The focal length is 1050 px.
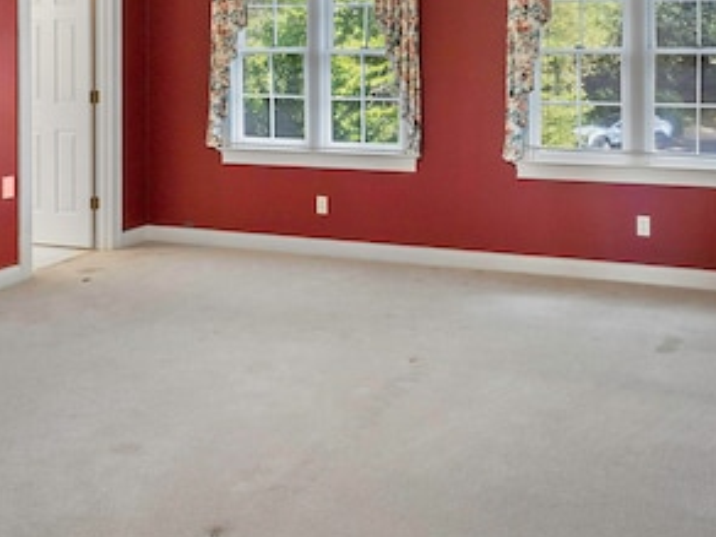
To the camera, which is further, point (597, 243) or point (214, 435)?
point (597, 243)

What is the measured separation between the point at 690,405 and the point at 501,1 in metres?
3.17

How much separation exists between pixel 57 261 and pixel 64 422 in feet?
10.8

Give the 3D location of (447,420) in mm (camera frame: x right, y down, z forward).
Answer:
(338, 570, 4076)

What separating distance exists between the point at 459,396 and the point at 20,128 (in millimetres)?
3456

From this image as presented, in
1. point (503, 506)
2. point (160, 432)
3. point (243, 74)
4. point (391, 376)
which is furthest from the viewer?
point (243, 74)

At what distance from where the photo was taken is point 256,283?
6422mm

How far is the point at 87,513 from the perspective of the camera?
325 centimetres

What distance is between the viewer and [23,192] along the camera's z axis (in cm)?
646

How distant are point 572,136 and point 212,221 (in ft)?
8.73

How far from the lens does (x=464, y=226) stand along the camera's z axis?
271 inches

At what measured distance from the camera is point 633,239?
6.44 metres

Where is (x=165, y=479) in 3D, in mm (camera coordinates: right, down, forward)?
(-629, 682, 3496)

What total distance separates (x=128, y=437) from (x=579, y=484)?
1597mm

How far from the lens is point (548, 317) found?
5629 millimetres

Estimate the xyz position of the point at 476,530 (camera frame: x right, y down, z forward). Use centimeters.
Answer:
(34, 76, 316)

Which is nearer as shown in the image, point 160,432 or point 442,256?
point 160,432

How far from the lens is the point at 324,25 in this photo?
280 inches

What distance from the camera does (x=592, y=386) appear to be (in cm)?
451

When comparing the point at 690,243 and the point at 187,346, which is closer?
the point at 187,346

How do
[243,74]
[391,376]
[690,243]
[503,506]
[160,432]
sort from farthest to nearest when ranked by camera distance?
1. [243,74]
2. [690,243]
3. [391,376]
4. [160,432]
5. [503,506]

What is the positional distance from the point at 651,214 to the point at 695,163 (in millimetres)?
398

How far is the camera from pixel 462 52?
263 inches
